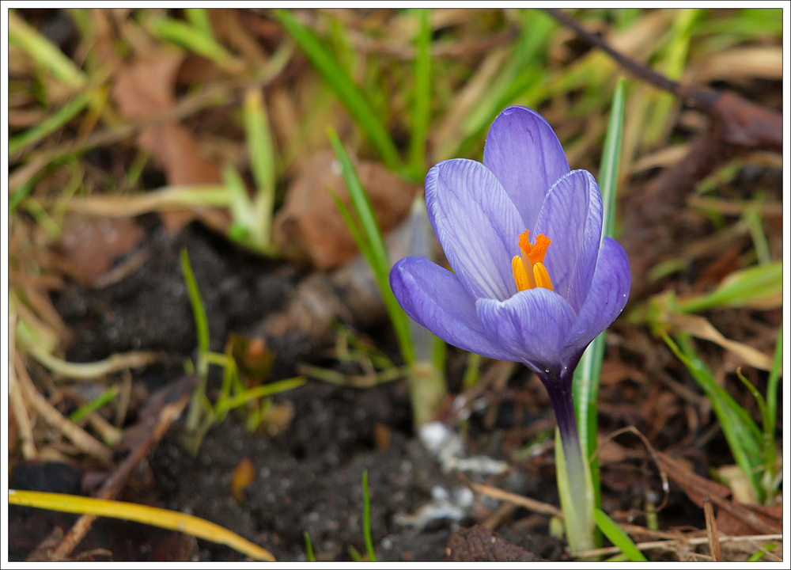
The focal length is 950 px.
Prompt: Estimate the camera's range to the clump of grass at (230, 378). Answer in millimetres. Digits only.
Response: 206

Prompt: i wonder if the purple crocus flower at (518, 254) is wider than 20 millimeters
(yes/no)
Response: yes

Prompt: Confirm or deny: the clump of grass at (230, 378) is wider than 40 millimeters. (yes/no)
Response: no

